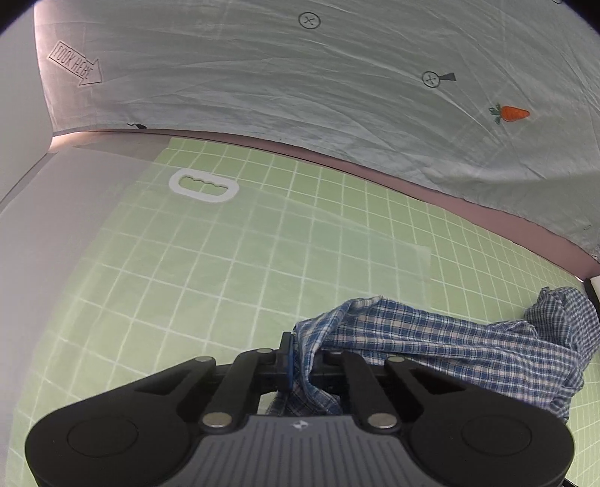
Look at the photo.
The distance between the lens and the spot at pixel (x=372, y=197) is 16.1 inches.
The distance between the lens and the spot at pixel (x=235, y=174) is 14.6 inches.
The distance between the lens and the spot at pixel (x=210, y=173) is 14.2 inches.
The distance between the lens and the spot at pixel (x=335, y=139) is 16.0 inches.
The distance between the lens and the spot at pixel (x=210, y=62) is 12.5 inches.
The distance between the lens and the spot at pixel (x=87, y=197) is 11.6 inches.
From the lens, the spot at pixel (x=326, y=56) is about 12.0 inches away.
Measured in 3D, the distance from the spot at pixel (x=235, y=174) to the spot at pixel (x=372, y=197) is 8.1 inches.
